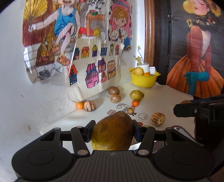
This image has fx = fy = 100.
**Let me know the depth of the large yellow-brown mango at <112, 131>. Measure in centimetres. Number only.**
10.5

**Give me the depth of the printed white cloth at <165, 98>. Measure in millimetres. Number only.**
551

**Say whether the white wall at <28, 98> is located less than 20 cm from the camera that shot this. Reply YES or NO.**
NO

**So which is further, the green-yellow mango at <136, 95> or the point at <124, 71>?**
point at <124, 71>

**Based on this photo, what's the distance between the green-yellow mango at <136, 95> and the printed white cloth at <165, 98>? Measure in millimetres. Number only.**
196

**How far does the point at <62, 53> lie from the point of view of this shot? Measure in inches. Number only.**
12.4

